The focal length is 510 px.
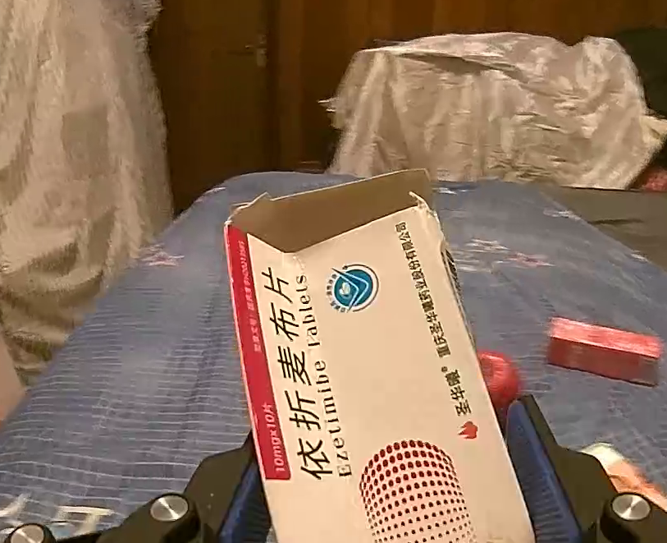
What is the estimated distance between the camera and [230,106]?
2.562 m

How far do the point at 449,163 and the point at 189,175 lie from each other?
1.580m

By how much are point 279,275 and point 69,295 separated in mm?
1291

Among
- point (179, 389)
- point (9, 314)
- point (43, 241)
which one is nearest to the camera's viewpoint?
point (179, 389)

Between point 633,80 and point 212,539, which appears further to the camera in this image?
point 633,80

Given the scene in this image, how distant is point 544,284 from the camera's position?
70.6cm

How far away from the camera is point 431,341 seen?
10.9 cm

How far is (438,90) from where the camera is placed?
1.581 meters

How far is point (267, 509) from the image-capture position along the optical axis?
9.5cm

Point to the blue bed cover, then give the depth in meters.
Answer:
(135,371), 0.483 meters

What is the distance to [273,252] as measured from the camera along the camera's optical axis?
0.125 m

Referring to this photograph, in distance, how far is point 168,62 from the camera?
8.051ft

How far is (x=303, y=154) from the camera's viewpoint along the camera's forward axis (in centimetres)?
216.0

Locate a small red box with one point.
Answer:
(604,349)

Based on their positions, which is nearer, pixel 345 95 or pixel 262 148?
pixel 345 95

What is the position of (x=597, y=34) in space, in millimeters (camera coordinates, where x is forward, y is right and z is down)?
(1944, 1193, -1136)

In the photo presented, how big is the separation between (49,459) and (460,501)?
389mm

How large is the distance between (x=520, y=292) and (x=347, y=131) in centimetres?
106.9

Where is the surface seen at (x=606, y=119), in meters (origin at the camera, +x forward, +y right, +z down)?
(1.551, 0.953, -0.558)
